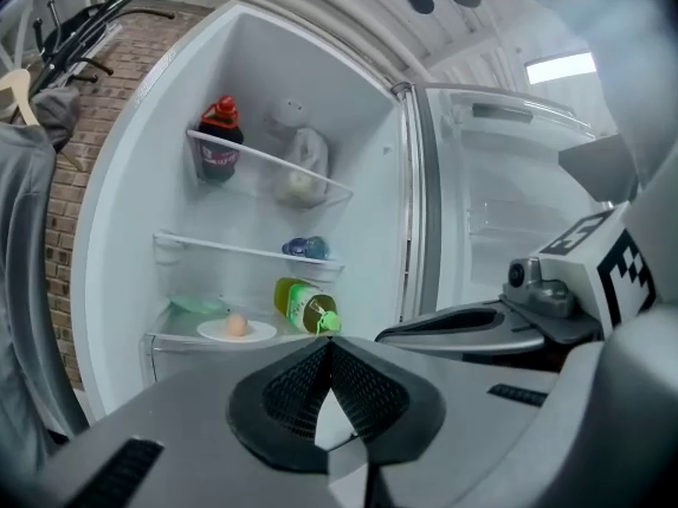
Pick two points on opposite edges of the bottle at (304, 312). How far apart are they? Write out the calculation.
Physical size ~ 9.9 cm
Endpoints: (297, 327), (317, 288)
Size in pixels = sqrt((317 - 297)**2 + (327 - 288)**2) = 44 px
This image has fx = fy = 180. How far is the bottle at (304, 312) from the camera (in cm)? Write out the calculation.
Depth = focal length * physical size / size in pixels = 180 * 9.9 / 44 = 40.5 cm
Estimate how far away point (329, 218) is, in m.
0.551
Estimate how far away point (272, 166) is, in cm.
61.1
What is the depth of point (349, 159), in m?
0.517
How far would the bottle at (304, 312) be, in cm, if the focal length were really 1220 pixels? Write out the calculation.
Depth = focal length * physical size / size in pixels = 1220 * 9.9 / 44 = 274.5 cm
